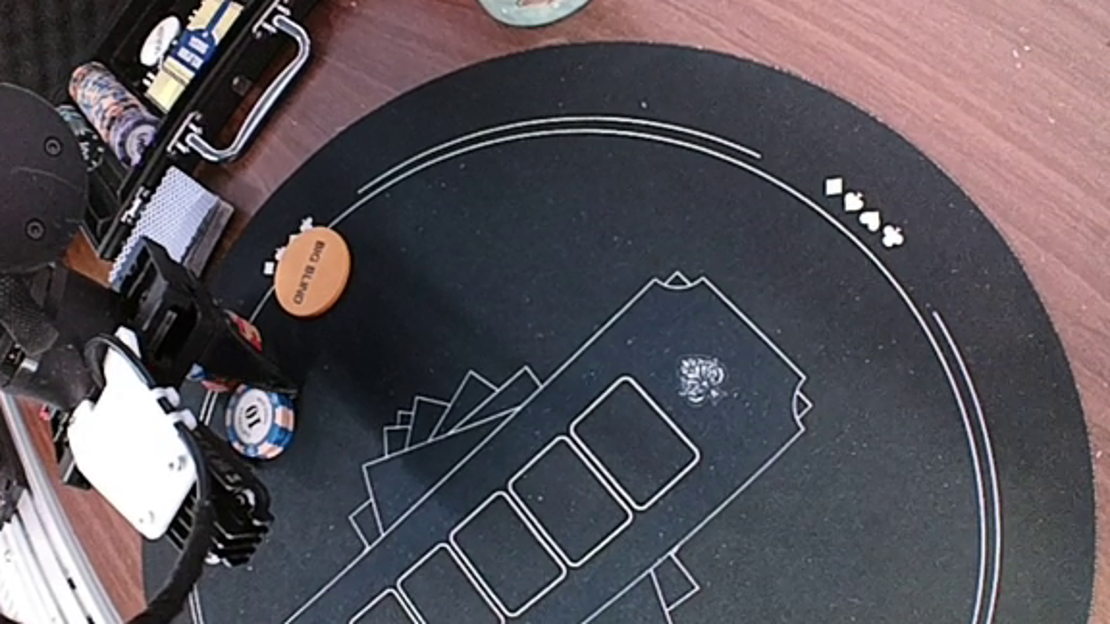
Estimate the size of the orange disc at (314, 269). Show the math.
Physical size: about 4.8 cm
Endpoints: (292, 315), (333, 232)
Size in the image = sqrt((333 - 292)^2 + (315 - 232)^2) = 93 px
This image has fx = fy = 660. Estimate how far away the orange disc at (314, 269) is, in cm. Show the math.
Depth = focal length * physical size / size in the image = 660 * 4.8 / 93 = 34.1 cm
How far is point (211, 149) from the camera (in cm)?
36.6
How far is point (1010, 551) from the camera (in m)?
0.19
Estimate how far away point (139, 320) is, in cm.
23.3
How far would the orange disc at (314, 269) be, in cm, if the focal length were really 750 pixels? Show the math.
Depth = focal length * physical size / size in the image = 750 * 4.8 / 93 = 38.7 cm
